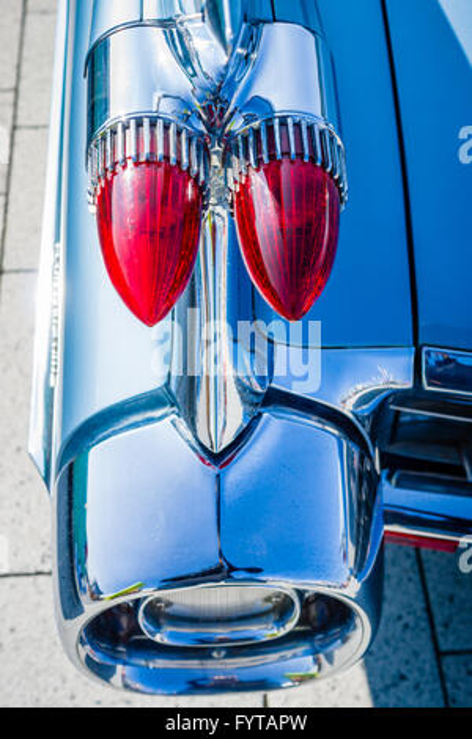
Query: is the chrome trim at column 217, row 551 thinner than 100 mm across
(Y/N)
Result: N
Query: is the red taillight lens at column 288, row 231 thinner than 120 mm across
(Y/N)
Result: Y
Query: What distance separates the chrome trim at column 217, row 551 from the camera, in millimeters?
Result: 917
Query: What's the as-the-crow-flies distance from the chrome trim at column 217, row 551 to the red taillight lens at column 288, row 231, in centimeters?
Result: 27.9
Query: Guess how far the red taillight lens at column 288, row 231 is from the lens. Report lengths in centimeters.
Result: 88.0
